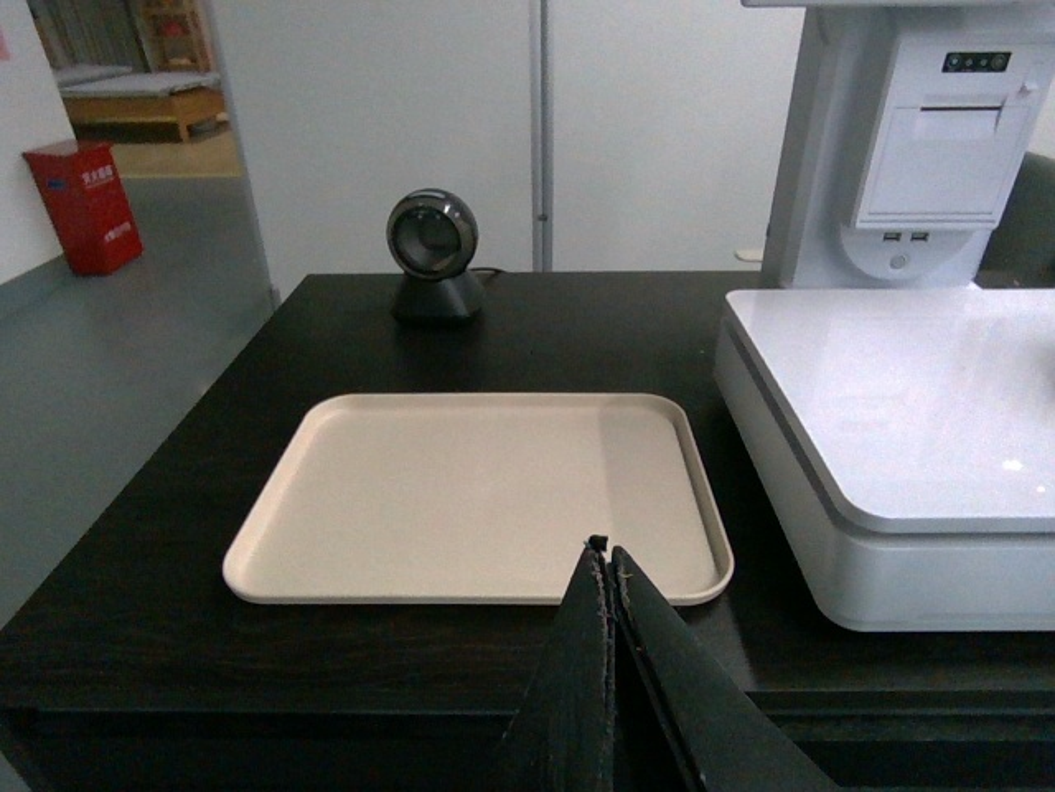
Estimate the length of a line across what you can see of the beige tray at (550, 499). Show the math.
True size ~ 30.3 cm
Endpoints: (259, 499), (712, 499)
Apparent size = 712 - 259 = 453 px
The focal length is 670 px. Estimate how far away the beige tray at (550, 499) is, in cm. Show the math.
Distance from the camera = focal length * true size / apparent size = 670 * 30.3 / 453 = 44.8 cm
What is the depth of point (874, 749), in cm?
34.4
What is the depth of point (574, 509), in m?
0.45
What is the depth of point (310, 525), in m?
0.44
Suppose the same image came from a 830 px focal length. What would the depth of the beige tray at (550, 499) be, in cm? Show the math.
Distance from the camera = focal length * true size / apparent size = 830 * 30.3 / 453 = 55.5 cm
